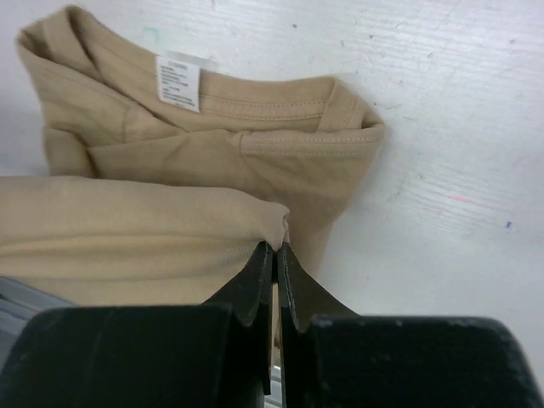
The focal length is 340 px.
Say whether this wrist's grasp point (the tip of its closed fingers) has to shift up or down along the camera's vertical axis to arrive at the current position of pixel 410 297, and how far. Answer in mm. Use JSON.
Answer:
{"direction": "down", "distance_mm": 45}

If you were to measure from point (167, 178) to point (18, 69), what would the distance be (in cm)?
14.8

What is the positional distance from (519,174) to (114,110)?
26.4cm

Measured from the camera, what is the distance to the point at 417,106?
19.5 centimetres

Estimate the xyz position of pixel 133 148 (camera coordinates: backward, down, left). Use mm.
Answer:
(-243, -45, 106)

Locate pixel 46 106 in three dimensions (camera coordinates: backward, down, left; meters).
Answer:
(-0.241, -0.075, 0.170)

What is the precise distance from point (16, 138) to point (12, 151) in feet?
0.050

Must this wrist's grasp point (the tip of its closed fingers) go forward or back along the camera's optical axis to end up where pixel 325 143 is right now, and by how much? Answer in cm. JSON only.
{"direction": "forward", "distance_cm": 4.9}

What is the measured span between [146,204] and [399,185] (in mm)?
151

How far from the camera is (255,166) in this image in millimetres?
225

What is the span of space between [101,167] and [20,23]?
0.385ft

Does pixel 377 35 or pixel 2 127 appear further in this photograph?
pixel 2 127

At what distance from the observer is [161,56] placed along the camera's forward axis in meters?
0.222

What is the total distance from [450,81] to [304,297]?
0.166m

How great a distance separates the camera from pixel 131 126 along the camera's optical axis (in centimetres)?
23.6

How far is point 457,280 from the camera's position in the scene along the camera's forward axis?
0.224 metres

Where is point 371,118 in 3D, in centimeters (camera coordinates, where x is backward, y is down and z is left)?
(-20.2, -5.5, -5.6)

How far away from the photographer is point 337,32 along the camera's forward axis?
193 mm

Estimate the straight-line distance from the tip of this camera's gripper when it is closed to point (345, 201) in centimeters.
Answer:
8.4

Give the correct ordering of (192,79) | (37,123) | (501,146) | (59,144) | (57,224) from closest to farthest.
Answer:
(57,224)
(501,146)
(192,79)
(59,144)
(37,123)

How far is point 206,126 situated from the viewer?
22.8 cm

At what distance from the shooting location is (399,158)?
8.18 inches

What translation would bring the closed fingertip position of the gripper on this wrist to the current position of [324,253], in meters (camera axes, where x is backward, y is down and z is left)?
(-0.094, 0.014, -0.034)

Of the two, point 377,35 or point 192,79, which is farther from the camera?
point 192,79

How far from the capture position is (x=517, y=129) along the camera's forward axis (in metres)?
0.186

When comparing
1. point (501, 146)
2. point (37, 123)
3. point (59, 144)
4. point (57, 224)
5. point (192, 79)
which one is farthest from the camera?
point (37, 123)

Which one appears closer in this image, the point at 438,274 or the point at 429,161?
the point at 429,161
